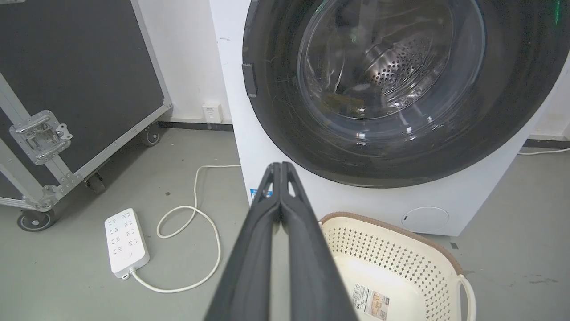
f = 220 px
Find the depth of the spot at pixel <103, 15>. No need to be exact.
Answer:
769 mm
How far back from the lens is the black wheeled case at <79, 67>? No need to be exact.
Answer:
712 mm
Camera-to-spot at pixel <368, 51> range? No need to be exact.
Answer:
403 mm
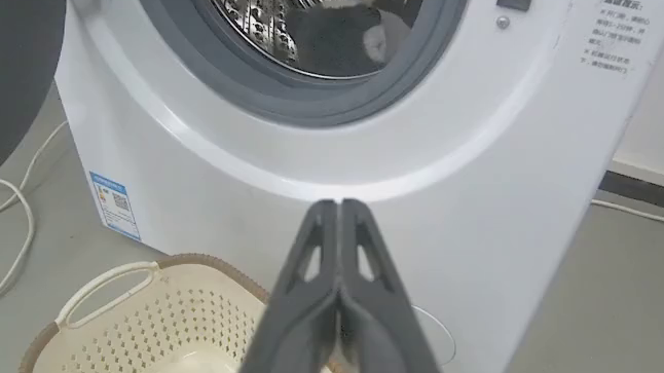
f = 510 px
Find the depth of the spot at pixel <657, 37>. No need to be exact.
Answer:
310 mm
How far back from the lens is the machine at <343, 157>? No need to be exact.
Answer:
506 mm
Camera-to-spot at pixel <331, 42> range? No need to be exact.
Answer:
576 mm
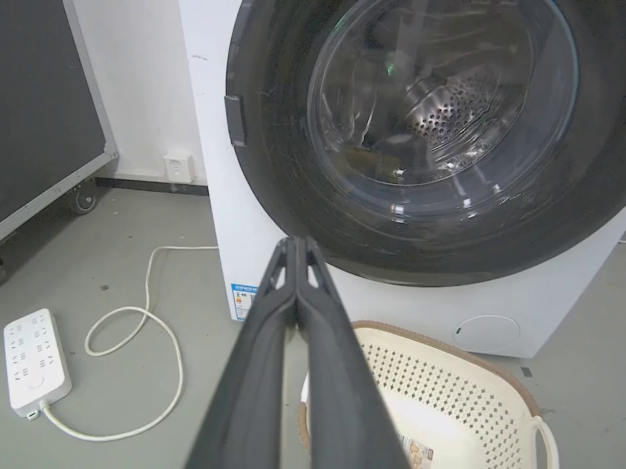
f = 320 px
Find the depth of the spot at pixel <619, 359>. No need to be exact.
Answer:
668 mm
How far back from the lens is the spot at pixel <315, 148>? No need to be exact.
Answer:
444 mm
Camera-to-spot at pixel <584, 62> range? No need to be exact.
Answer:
318 mm
